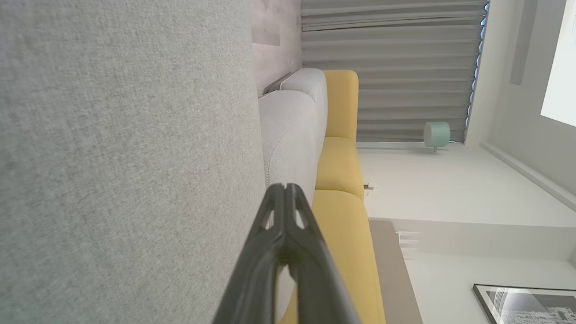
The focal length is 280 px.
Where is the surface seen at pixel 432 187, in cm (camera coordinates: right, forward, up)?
(126.2, 247.7, -22.0)

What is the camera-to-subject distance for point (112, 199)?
0.437 feet

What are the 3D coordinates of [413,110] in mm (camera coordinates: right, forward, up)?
(1563, 3559, 643)

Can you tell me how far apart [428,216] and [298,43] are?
2205mm

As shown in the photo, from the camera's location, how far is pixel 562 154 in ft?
7.63

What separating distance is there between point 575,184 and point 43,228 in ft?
10.32

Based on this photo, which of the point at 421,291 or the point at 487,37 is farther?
the point at 487,37

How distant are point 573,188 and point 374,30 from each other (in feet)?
7.95

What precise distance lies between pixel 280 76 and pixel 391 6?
1863 millimetres

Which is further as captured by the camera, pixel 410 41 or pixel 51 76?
pixel 410 41

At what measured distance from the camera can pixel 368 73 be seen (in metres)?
3.48

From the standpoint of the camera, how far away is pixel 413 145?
362.5 centimetres

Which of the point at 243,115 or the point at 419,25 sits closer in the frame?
the point at 243,115

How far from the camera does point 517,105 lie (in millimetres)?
2958

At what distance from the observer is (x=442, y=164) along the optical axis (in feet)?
9.76

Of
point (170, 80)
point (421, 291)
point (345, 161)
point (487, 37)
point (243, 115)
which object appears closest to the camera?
point (170, 80)

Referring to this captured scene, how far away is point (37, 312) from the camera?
3.96 inches

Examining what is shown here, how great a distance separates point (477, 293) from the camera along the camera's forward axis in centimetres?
167.3

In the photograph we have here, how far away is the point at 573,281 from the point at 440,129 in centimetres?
177.3

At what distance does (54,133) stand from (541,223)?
8.506 ft

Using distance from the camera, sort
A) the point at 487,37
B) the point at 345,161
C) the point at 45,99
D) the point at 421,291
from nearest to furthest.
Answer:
1. the point at 45,99
2. the point at 421,291
3. the point at 345,161
4. the point at 487,37

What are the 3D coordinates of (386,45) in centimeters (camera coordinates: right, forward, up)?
(114.9, 334.7, 135.4)

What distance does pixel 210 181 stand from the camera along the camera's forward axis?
8.95 inches
